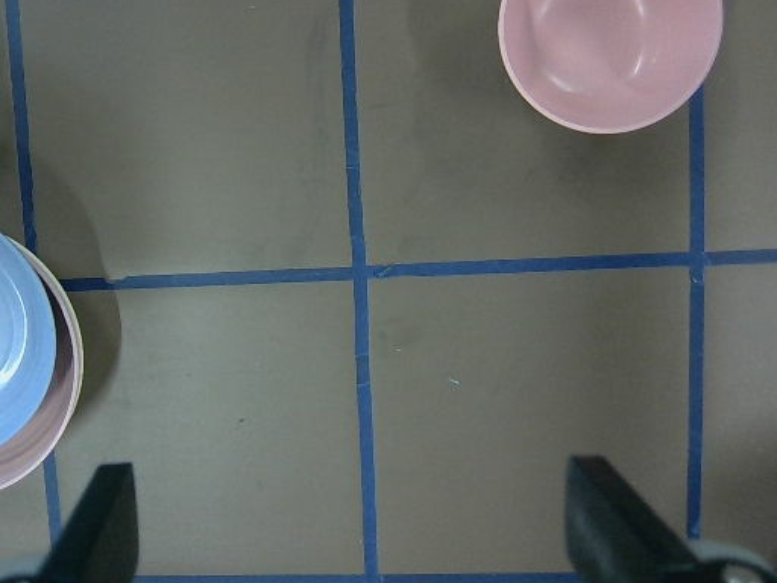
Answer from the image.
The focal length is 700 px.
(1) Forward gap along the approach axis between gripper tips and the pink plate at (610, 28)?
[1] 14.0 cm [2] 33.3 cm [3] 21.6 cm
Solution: [2]
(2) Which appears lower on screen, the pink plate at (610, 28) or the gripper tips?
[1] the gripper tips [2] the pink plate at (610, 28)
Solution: [1]
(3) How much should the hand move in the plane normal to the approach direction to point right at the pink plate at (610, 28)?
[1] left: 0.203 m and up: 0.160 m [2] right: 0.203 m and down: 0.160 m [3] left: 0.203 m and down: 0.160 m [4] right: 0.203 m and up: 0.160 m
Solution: [4]
